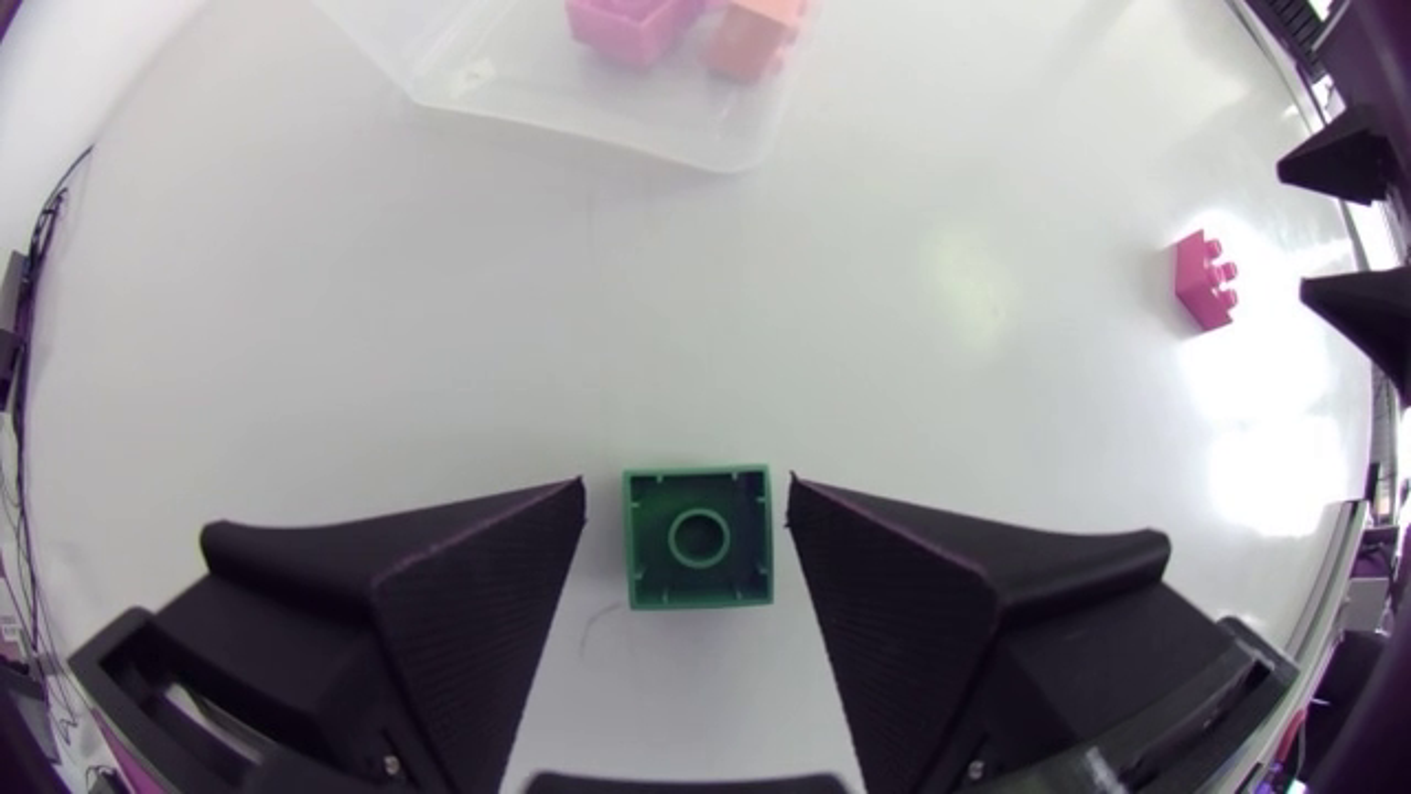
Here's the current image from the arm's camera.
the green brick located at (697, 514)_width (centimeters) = 3
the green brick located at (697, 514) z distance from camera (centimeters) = 10
